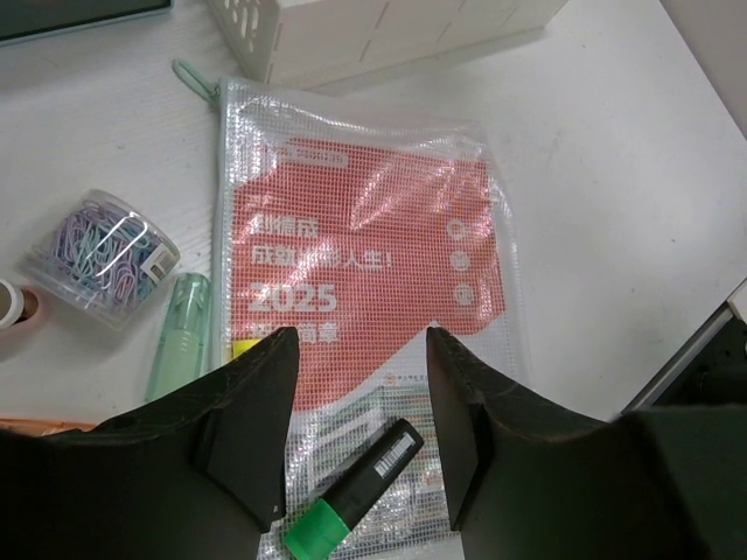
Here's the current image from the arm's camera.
The pale green tube won't move. To reach it, does the green cap at 316,532 go up or down in the image?
[1] down [2] up
2
The pale green tube is where the tape roll has to end up. Which way does it move, left or right?
[1] left [2] right
2
Going by the photo, to move the green cap at 316,532 to where the tape roll is, would you go right or left?
[1] left [2] right
1
The tape roll is the goal: which vertical direction on screen gets the green cap at 316,532 there?
[1] up [2] down
1
